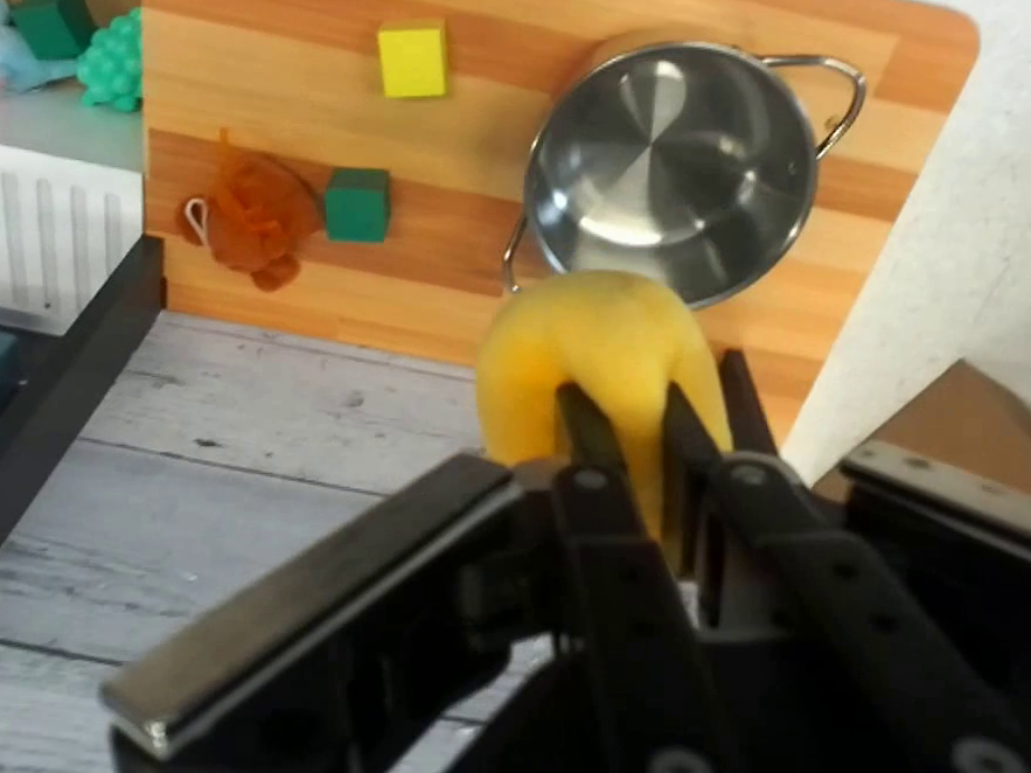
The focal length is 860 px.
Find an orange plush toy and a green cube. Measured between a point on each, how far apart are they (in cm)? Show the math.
Orange plush toy: at (255, 214), depth ≈ 43.2 cm
Green cube: at (53, 15), depth ≈ 48.7 cm
Offset in the image plane ≈ 17.8 cm
Depth offset = 48.7 - 43.2 = 5.5 cm
Straight-line distance = sqrt(offset in the image plane^2 + depth offset^2) = sqrt(17.8^2 + 5.5^2) = 18.6 cm
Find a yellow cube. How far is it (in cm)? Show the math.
Pixel: (410, 41)
Edge pixels: (410, 21), (415, 97)
Apparent span = sqrt((415 - 410)^2 + (97 - 21)^2) = 76 px
Real span ≈ 3.3 cm
Depth = focal length * real span / apparent span = 860 * 3.3 / 76 = 37.3 cm
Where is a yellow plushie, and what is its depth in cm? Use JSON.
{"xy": [597, 331], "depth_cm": 16.7}
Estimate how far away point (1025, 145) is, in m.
1.034
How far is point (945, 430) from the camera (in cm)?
122.9
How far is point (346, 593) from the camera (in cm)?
9.7
